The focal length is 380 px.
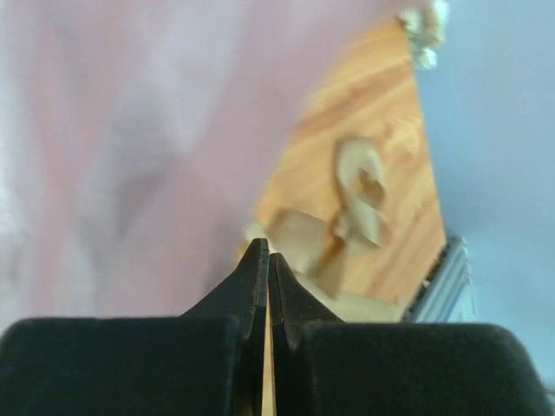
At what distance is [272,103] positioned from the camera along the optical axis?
0.893ft

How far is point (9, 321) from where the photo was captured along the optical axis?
15.3cm

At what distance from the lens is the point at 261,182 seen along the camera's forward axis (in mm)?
264

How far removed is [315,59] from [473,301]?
1.750 feet

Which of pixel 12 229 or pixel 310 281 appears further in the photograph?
pixel 310 281

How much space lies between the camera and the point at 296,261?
29.2cm

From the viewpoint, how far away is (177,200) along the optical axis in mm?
213

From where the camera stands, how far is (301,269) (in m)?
0.297

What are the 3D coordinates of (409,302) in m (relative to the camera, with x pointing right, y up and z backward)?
(0.160, -0.115, -0.453)

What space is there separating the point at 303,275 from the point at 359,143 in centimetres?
13.6

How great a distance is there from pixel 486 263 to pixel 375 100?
372 mm

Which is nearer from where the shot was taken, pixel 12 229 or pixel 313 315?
pixel 313 315

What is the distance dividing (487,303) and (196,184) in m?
0.599

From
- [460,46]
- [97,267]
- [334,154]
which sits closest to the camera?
[97,267]

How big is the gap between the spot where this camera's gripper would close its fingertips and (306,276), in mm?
159

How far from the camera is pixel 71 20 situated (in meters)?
0.171

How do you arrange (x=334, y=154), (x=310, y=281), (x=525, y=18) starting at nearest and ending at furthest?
(x=310, y=281) < (x=334, y=154) < (x=525, y=18)

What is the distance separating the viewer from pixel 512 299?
0.600 metres

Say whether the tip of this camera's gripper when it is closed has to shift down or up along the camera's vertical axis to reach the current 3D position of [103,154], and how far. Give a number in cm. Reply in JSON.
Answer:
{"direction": "up", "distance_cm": 4.6}

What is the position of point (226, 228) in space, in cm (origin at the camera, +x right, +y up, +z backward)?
(-3.3, -1.3, -24.1)

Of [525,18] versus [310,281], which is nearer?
[310,281]

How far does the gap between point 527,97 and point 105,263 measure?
509 millimetres

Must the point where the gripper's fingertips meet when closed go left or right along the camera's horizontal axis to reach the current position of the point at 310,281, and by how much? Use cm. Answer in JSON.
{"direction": "right", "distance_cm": 3.0}

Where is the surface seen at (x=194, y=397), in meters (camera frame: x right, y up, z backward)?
(-0.007, -0.015, -0.030)

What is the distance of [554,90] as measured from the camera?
443mm

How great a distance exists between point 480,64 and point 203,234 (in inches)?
17.17

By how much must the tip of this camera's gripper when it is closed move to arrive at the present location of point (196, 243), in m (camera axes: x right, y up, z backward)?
(-0.046, -0.002, -0.074)
